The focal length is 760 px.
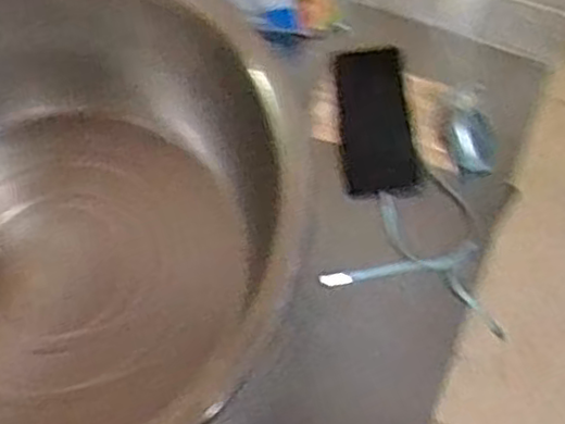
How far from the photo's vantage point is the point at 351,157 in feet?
2.46

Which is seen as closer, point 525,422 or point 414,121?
point 414,121

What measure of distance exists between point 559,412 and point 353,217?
1.08 meters

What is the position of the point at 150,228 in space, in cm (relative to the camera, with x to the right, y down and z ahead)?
(-13.0, 1.7, 75.2)

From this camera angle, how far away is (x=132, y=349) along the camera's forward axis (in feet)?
2.39

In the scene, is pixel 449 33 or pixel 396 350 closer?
pixel 396 350

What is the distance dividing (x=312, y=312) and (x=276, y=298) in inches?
1.51

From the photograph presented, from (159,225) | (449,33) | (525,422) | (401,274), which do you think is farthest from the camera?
(525,422)

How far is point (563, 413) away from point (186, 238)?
114.8 cm

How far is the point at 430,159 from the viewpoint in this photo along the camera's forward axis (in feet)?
2.46

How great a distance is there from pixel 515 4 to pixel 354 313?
37.3cm

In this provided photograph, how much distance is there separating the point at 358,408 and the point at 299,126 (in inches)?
11.08

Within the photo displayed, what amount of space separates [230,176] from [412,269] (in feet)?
0.62

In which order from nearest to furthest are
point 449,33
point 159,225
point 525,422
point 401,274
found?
point 401,274 < point 159,225 < point 449,33 < point 525,422

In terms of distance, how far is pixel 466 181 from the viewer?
0.73 metres

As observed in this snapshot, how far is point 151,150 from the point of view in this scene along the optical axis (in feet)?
2.40

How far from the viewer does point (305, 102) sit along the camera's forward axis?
0.77m

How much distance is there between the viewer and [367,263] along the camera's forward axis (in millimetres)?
705

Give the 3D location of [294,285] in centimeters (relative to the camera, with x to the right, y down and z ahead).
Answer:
(1.2, 7.0, 72.5)

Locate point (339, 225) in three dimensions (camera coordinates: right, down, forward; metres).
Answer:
(0.055, 0.013, 0.722)

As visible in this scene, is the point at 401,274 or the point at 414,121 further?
the point at 414,121

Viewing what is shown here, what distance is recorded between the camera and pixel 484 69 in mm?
846

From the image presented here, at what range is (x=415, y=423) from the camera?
2.290ft
